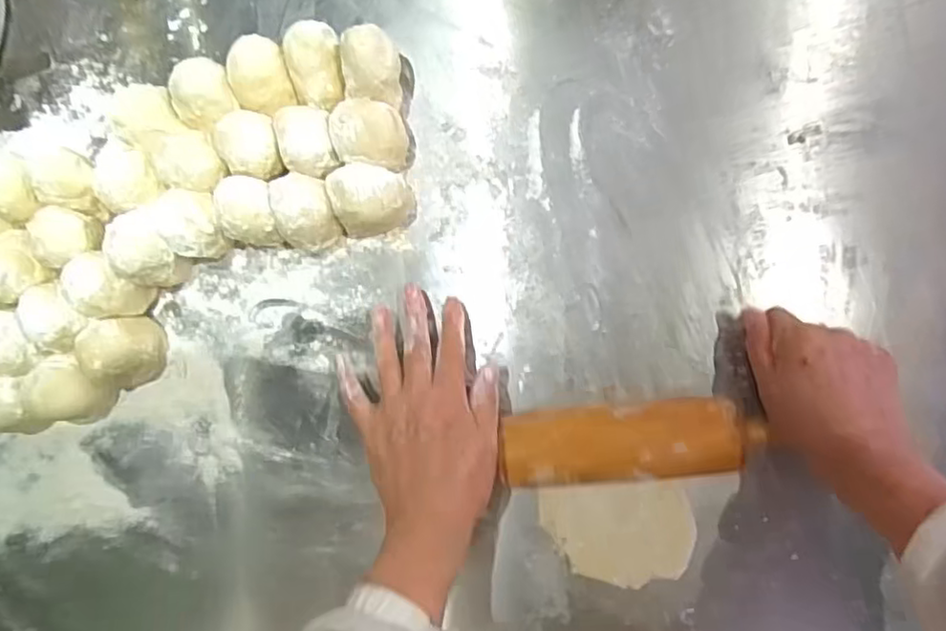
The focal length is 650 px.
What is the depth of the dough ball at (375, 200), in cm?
50.0
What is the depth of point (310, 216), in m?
0.484
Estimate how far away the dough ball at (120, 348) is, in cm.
52.0
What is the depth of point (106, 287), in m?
0.500
